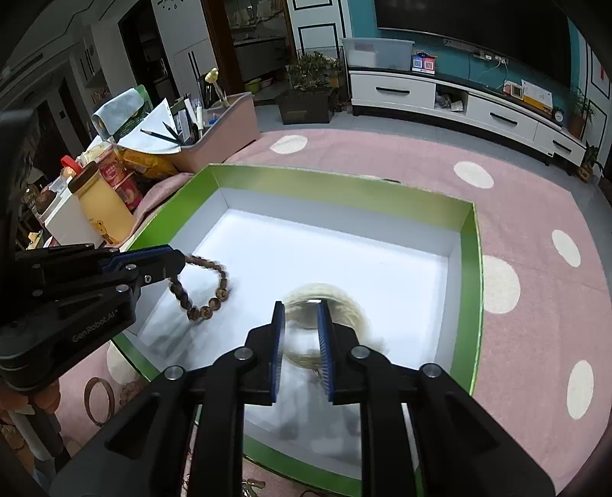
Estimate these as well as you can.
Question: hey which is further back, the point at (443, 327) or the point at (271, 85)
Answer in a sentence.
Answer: The point at (271, 85) is farther.

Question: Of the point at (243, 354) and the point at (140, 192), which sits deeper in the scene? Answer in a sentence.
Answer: My answer is the point at (140, 192).

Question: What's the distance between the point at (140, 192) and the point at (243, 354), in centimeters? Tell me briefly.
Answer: ~45 cm

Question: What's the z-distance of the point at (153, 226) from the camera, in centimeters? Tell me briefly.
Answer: Around 20 cm.

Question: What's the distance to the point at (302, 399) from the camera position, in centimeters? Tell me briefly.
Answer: 15 cm.

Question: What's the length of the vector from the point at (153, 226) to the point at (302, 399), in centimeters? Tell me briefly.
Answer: Just about 21 cm.

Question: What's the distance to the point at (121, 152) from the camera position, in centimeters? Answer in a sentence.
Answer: It's 30 cm away.

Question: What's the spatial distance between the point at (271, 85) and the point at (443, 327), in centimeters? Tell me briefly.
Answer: Roughly 371 cm.

